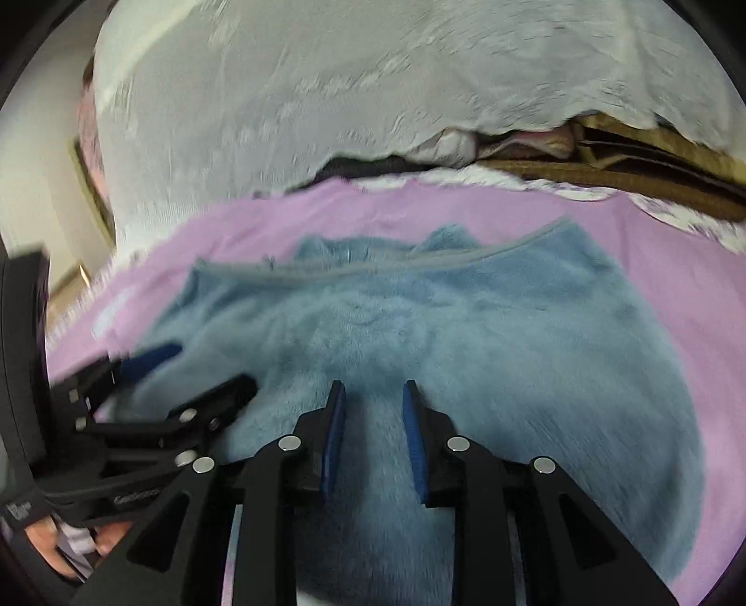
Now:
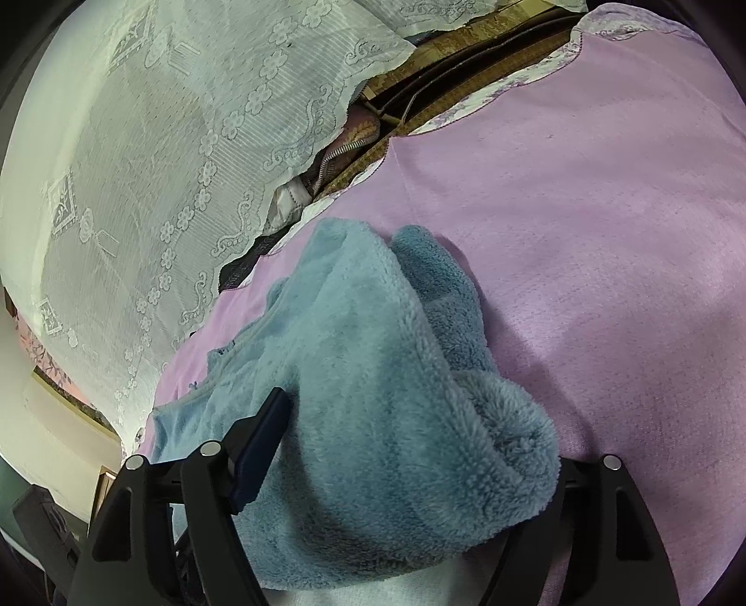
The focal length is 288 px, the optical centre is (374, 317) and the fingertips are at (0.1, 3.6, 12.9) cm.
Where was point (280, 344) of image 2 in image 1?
[470, 313]
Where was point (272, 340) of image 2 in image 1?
[450, 296]
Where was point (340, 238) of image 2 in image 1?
[596, 262]
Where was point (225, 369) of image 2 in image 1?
[346, 280]
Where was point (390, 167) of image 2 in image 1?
[605, 213]
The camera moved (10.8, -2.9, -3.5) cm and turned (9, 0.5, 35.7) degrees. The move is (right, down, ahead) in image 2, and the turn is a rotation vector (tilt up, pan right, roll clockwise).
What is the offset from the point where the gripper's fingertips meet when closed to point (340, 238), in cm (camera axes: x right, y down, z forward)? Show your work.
Same point in image 1: (596, 262)
Lens distortion: too large to triangulate
Depth ~ 17.2 cm
Right of the camera ~ -2.1 cm
Down from the camera ~ -4.9 cm
Offset = (right, down, depth) - fingertips = (-2.1, -4.9, 17.2) - (0.1, 3.6, 12.9) = (-2.2, -8.5, 4.3) cm
Would closing now pinch that exact spot? no
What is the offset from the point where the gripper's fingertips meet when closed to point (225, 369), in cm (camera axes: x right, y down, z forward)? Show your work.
Same point in image 1: (346, 280)
Lens distortion: too large to triangulate
Depth ~ 22.2 cm
Right of the camera ~ -12.9 cm
Down from the camera ~ 4.6 cm
Offset = (right, down, depth) - fingertips = (-12.9, 4.6, 22.2) - (0.1, 3.6, 12.9) = (-13.0, 1.0, 9.3) cm
Would closing now pinch that exact spot? no
